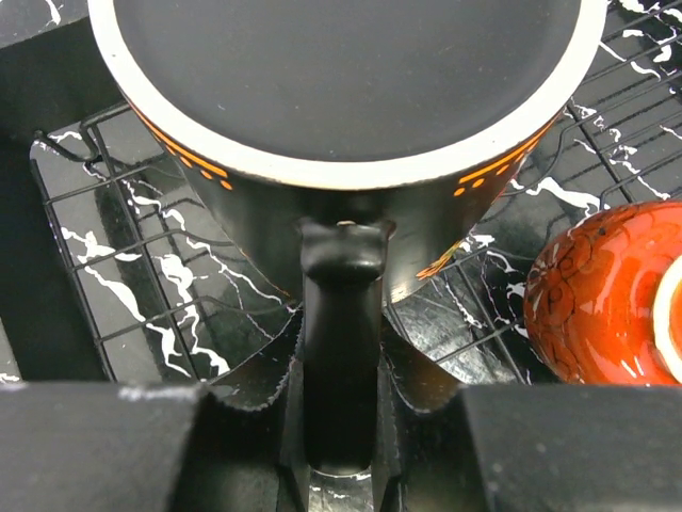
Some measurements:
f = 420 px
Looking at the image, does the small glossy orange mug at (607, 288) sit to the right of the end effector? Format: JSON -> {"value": true}
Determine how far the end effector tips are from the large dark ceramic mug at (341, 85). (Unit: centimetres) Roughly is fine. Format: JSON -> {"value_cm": 9}
